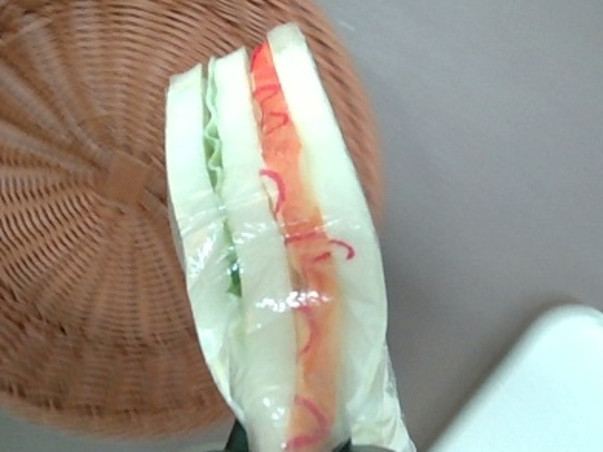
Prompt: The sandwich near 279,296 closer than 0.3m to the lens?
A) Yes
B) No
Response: A

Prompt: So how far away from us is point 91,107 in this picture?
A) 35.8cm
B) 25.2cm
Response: A

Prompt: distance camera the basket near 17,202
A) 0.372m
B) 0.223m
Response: A

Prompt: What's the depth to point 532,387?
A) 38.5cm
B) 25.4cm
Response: A

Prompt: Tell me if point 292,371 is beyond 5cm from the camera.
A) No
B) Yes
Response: B

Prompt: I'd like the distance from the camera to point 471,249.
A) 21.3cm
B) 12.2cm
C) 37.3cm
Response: C

